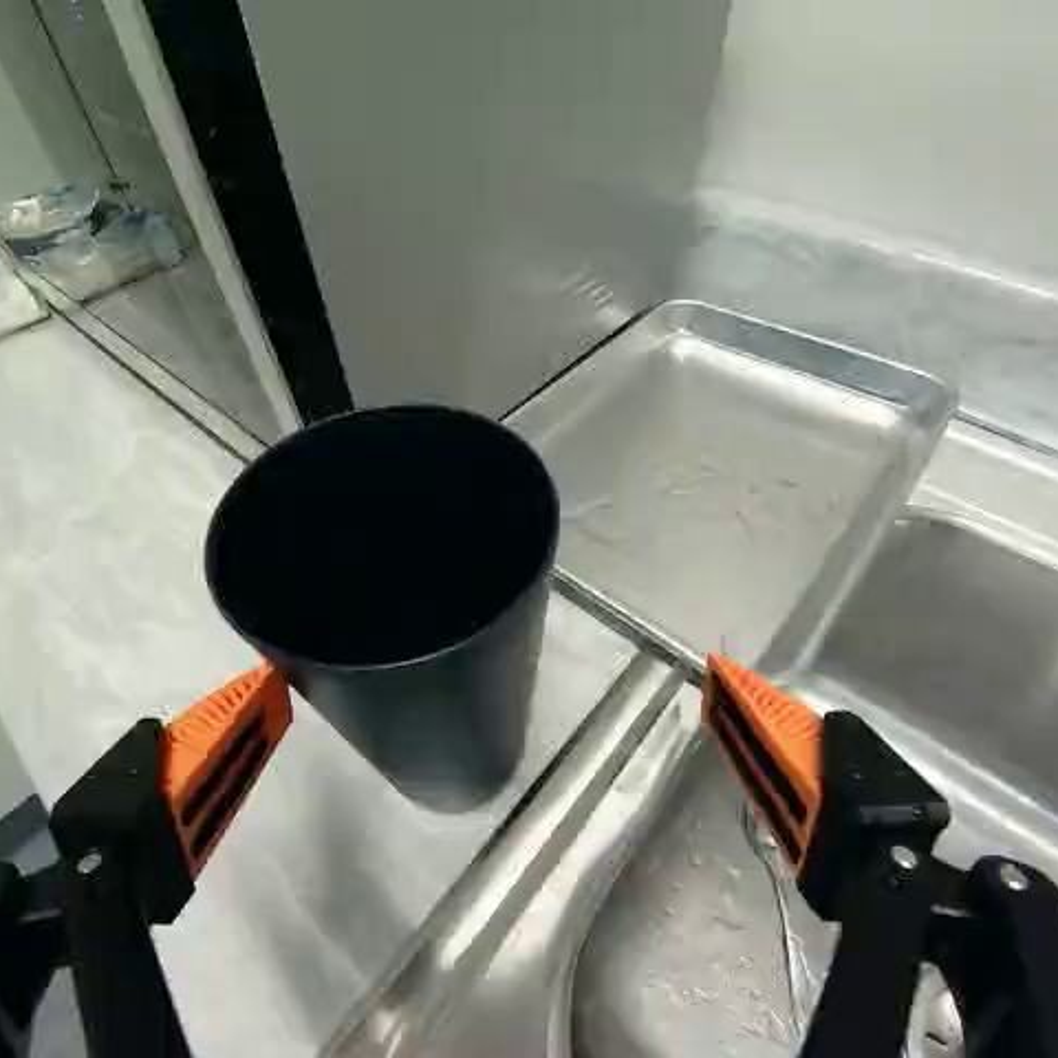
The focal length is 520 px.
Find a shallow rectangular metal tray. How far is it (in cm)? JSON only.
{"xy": [737, 477], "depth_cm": 34.0}
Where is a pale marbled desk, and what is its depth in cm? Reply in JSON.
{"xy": [34, 508], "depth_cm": 34.6}
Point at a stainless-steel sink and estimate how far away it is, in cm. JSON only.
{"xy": [1054, 662], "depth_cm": 32.2}
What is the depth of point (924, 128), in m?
0.327
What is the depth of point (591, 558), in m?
0.300
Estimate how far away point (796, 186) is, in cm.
39.1
